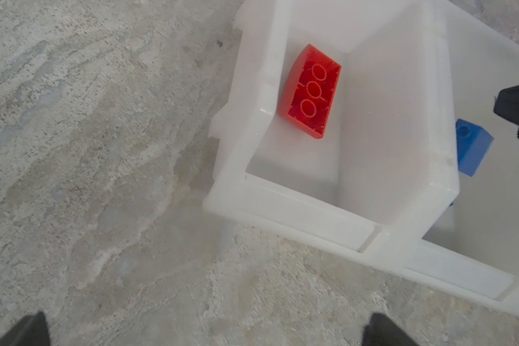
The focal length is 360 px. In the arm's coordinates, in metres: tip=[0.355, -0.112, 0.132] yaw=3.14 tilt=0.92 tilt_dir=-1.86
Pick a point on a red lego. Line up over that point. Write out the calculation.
Red lego: pixel (304, 105)
Where the gripper would land: (124, 313)
Offset right in the image ≈ 0.118 m
Offset up in the image ≈ 0.126 m
Image right, in the arm's axes = (cos(yaw), sin(yaw)) = (cos(3.14), sin(3.14)) = (-1.000, 0.002)
Image up, in the arm's axes = (-sin(yaw), cos(yaw)) = (-0.002, -1.000)
Move = offset right × image right + offset up × image up = 0.118 × (-1.000, 0.002) + 0.126 × (-0.002, -1.000) = (-0.118, -0.126) m
Target = tip + move = (0.355, -0.112) + (-0.118, -0.126) = (0.237, -0.238) m
Length of the move = √((-0.118)² + (-0.126)²) = 0.173 m
Lined up to begin with (within 0.02 m)? 0.173 ≥ 0.02, so no
